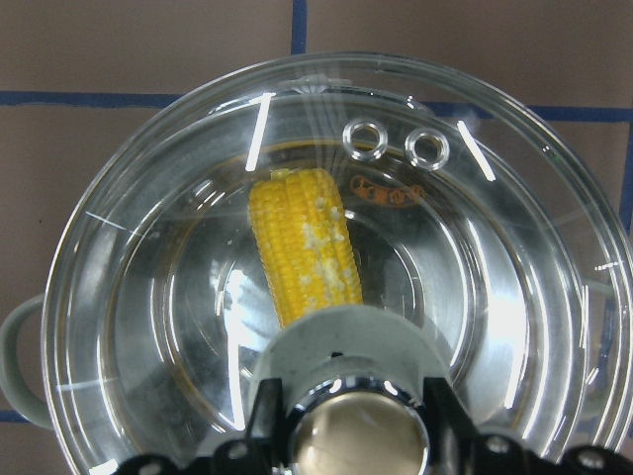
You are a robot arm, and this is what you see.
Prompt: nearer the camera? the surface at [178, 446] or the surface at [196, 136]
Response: the surface at [196, 136]

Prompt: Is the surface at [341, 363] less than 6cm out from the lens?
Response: no

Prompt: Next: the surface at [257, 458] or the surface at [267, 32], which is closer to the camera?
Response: the surface at [257, 458]

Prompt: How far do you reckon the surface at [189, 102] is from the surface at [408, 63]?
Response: around 9.4cm

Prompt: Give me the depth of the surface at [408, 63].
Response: around 19.2cm

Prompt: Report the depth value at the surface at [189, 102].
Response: around 19.5cm

